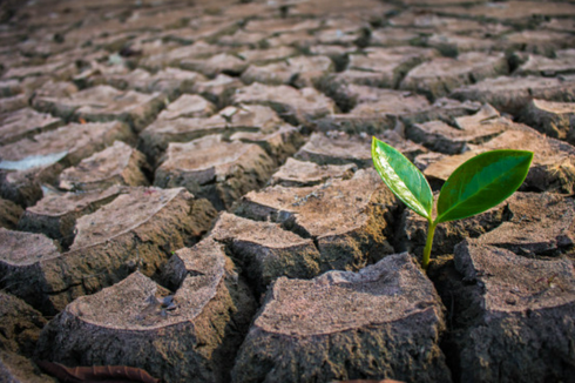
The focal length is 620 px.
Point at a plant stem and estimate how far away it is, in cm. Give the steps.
Location: (428, 244)
Opposite edges: (424, 269), (433, 222)
Size in the image = sqrt((433 - 424)^2 + (269 - 222)^2) = 48 px
Actual size: about 2.5 cm
Depth = focal length * actual size / size in the image = 620 * 2.5 / 48 = 32.3 cm
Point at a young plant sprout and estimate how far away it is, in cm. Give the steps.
Location: (457, 188)
Opposite edges: (389, 187), (523, 180)
Size in the image = sqrt((523 - 389)^2 + (187 - 180)^2) = 134 px
Actual size: about 6.7 cm
Depth = focal length * actual size / size in the image = 620 * 6.7 / 134 = 31.0 cm
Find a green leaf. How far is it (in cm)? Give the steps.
Location: (482, 183)
Opposite edges: (435, 220), (532, 153)
Size in the image = sqrt((532 - 435)^2 + (220 - 153)^2) = 118 px
Actual size: about 5.7 cm
Depth = focal length * actual size / size in the image = 620 * 5.7 / 118 = 29.9 cm
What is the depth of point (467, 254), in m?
0.323
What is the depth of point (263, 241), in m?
0.353
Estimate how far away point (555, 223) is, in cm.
33.9
